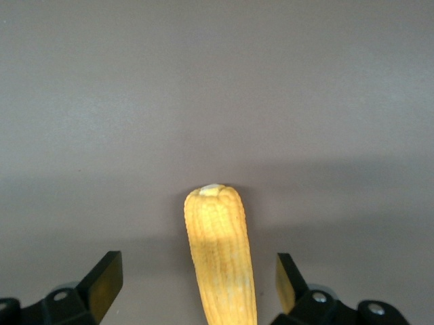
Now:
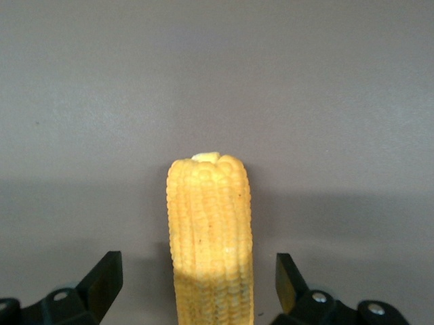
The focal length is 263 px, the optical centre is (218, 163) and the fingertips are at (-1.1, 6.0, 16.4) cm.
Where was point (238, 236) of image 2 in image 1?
[238, 245]
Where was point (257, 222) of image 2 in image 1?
[252, 230]
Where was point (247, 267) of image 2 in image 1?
[247, 265]
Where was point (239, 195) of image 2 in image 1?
[236, 217]
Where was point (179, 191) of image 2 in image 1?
[194, 219]
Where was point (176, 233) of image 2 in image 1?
[195, 246]
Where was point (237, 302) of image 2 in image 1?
[241, 288]
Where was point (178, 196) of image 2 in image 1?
[193, 222]
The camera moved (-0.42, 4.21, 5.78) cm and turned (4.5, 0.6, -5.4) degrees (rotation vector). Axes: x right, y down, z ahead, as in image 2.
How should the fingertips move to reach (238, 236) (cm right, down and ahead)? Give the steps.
Same point in image 1: (238, 245)
Lens distortion: small
With the camera's turn undone = (238, 245) rotated by (-4.5, -0.6, 5.4) degrees = (227, 270)
Disparity in y = 270 - 236 = 34 px
Pixels from centre = 270 - 163 = 107 px
Depth = (focal length * move down - pixels from centre * move ahead) / disparity = (263 * 4.21 - 107 * 5.78) / 34 = (1107.23 - 618.46) / 34 = 488.77 / 34 = 14.4 cm
Right of the camera = (x - centre x) * depth / focal length = (238 - 218) * 14.4 / 263 = 1.1 cm
Down from the camera = (y - centre y) * depth / focal length = (236 - 163) * 14.4 / 263 = 4.0 cm
Offset = (right, down, depth) - fingertips = (1.1, 4.0, 14.4) - (-1.1, 6.0, 16.4) = (2.2, -2.0, -2.0) cm
Is that point where the fingertips would close? no
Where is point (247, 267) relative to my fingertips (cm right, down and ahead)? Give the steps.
Same point in image 1: (247, 265)
Lens distortion: small
With the camera's turn undone = (247, 265) rotated by (-4.5, -0.6, 5.4) degrees = (234, 292)
Disparity in y = 292 - 267 = 25 px
Pixels from centre = 292 - 163 = 129 px
Depth = (focal length * move down - pixels from centre * move ahead) / disparity = (263 * 4.21 - 129 * 5.78) / 25 = (1107.23 - 745.62) / 25 = 361.61 / 25 = 14.5 cm
Right of the camera = (x - centre x) * depth / focal length = (247 - 218) * 14.5 / 263 = 1.6 cm
Down from the camera = (y - centre y) * depth / focal length = (267 - 163) * 14.5 / 263 = 5.7 cm
Offset = (right, down, depth) - fingertips = (1.6, 5.7, 14.5) - (-1.1, 6.0, 16.4) = (2.7, -0.3, -1.9) cm
Is that point where the fingertips would close? maybe
